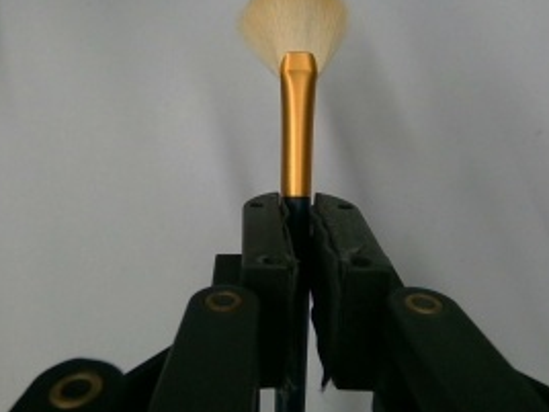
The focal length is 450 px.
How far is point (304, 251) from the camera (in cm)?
8.9
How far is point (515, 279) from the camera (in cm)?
13.7
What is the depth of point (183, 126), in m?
0.160
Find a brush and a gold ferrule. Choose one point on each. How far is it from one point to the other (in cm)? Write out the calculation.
Brush: at (296, 15), depth: about 8.9 cm
Gold ferrule: at (298, 70), depth: about 8.8 cm
Difference across the image: about 1.2 cm
Depth difference = 8.9 - 8.8 = 0.1 cm
Total distance = sqrt(difference across the image^2 + depth difference^2) = sqrt(1.2^2 + 0.1^2) = 1.2 cm
